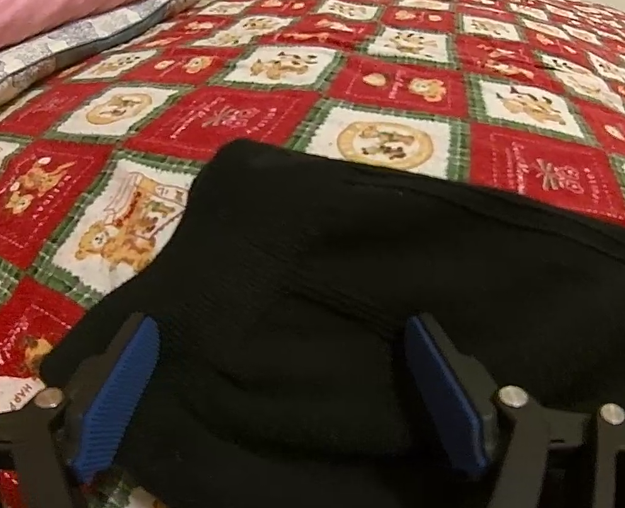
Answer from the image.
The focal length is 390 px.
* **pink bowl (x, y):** Not in the image.
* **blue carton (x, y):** Not in the image.
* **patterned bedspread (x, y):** (227, 115)
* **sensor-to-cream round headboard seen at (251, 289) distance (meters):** Not in this picture.
